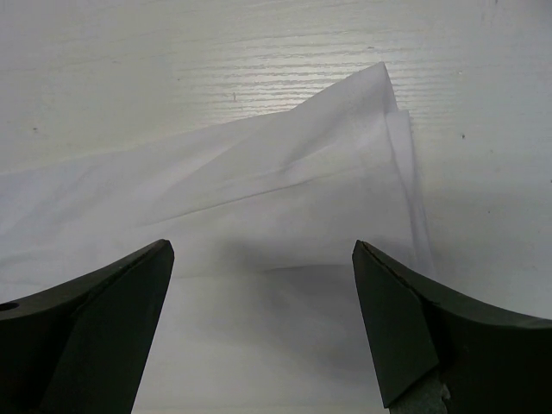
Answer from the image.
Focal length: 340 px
The along-axis distance from the fingertips to the white cloth located at <263, 202> works out to 5.5 cm.
